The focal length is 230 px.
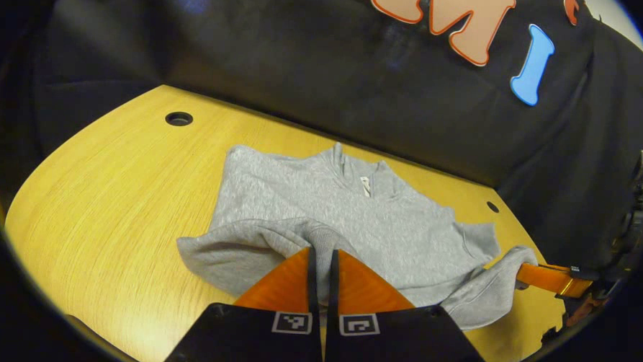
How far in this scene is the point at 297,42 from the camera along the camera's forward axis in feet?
1.115

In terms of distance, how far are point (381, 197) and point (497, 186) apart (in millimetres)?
607

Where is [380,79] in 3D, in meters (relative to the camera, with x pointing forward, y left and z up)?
(0.397, -0.115, 0.221)

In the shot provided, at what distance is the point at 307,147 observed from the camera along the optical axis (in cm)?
42.8

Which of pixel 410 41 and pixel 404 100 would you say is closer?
pixel 410 41

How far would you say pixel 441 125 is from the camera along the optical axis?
1.537 feet

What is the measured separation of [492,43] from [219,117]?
2.038ft

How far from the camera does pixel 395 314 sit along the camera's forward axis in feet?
0.229

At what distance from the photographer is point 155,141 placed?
0.895ft

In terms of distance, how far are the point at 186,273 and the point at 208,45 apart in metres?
0.429

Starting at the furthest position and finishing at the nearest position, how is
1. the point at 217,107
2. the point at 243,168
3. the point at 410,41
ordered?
1. the point at 217,107
2. the point at 410,41
3. the point at 243,168

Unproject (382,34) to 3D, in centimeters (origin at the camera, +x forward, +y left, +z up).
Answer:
(32.8, -11.1, 29.6)

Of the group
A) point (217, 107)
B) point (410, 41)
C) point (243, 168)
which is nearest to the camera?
point (243, 168)

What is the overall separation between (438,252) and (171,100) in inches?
22.04

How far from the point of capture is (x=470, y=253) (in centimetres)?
30.0

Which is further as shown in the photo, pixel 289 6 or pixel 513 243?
pixel 513 243

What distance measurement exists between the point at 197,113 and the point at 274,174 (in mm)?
223

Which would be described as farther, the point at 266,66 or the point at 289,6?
the point at 266,66

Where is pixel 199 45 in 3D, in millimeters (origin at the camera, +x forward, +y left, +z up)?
(329, 244, 288)

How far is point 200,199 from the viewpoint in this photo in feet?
0.772

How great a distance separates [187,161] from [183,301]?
20.2cm

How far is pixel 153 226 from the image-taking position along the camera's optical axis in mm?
181

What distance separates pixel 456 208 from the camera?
1.501 ft
